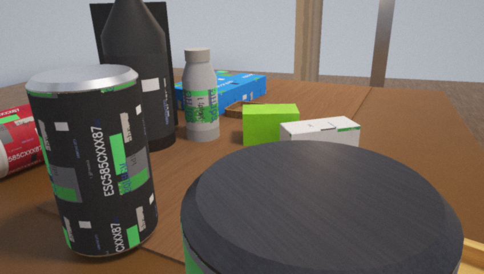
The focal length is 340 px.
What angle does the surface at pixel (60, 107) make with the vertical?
About 0°
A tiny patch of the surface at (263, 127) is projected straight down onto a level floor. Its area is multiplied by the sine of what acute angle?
About 0°
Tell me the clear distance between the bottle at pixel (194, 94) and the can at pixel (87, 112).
About 14.5cm
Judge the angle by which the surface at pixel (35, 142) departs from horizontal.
About 88°
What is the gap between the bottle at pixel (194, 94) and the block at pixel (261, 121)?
About 3.1cm
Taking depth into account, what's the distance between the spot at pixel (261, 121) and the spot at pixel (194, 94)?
About 8.4cm
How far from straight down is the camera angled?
About 68°
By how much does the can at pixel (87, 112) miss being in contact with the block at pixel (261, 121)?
About 15.4cm
